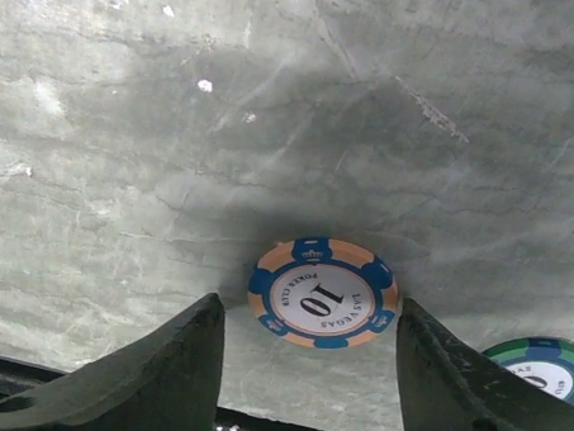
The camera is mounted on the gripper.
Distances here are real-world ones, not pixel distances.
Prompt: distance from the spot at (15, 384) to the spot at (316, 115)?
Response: 14.8 cm

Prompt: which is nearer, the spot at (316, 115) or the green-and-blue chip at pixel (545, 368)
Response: the spot at (316, 115)

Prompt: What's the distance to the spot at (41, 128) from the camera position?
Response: 12.6 cm

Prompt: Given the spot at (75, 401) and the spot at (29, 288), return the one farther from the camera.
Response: the spot at (29, 288)

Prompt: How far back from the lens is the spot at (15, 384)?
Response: 19.2 cm

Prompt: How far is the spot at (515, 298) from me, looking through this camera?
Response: 14.0 cm

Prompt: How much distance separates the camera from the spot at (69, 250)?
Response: 14.9 cm

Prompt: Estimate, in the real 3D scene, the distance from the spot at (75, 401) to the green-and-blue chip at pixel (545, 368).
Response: 13.0 cm

